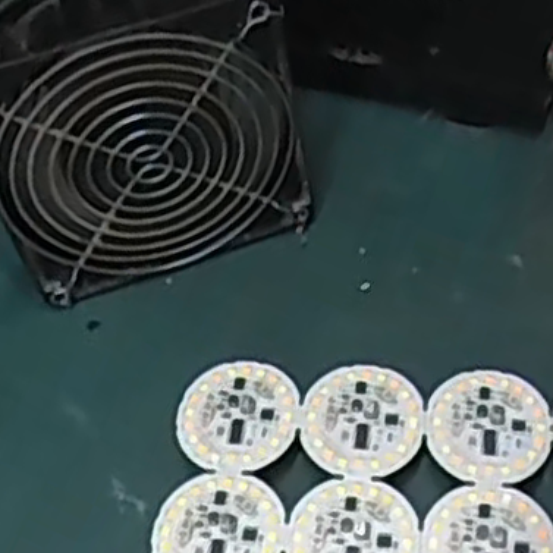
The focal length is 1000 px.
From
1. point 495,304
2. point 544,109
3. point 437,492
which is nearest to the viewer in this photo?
point 437,492

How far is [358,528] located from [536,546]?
0.059 meters

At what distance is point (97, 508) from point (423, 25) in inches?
9.43

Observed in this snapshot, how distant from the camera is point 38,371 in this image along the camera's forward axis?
0.413 meters

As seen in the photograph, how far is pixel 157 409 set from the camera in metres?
0.390

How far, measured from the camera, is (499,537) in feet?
1.074

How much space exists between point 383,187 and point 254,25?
0.380 ft

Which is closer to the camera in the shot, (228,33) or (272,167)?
(228,33)

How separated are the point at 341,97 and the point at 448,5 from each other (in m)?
0.081

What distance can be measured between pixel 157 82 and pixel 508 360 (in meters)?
0.171

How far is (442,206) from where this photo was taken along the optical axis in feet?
1.433

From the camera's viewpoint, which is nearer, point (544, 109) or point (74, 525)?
point (74, 525)

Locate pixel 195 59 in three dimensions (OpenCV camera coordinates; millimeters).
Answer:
(-29, -77, 358)

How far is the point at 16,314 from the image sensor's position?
1.416 ft

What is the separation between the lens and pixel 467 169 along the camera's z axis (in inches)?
17.75

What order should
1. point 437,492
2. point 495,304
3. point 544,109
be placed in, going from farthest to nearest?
point 544,109 → point 495,304 → point 437,492

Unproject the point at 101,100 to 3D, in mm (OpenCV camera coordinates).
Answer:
(-62, -63, 360)

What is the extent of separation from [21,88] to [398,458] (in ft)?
0.599

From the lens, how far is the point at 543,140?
45.2 cm

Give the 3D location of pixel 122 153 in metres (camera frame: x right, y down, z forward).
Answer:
(-0.058, -0.046, 0.381)

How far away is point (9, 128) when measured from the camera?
0.358m

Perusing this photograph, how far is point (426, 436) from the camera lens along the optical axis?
1.160 ft

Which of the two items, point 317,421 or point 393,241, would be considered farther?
point 393,241
